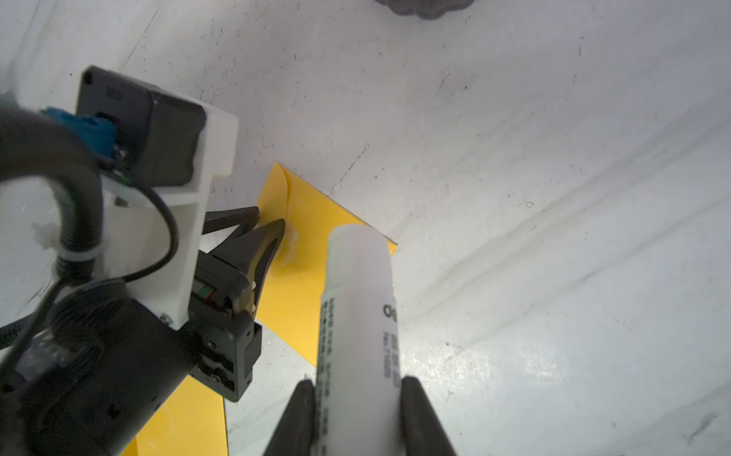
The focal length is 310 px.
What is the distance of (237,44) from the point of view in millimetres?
235

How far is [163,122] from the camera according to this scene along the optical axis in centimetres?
10.1

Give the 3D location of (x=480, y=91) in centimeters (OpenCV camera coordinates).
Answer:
(7.1, -7.9, 19.2)

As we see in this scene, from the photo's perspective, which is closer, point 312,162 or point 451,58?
point 451,58

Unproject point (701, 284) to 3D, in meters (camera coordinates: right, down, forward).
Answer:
(0.180, 0.028, 0.173)

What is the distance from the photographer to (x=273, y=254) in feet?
0.743

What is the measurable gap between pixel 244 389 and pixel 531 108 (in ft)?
0.734

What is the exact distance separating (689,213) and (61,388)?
296 millimetres

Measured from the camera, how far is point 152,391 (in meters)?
0.134

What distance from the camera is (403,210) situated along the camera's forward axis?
0.697ft

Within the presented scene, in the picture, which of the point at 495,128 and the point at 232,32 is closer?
the point at 495,128

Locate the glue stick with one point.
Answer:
[358, 314]

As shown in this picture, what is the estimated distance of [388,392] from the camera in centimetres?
8.1

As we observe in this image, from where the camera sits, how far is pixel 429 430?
6.8 centimetres

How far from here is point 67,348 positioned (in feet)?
0.381

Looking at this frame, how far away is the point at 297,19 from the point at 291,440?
9.50 inches

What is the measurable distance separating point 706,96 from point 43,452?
1.056 feet

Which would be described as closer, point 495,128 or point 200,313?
point 200,313
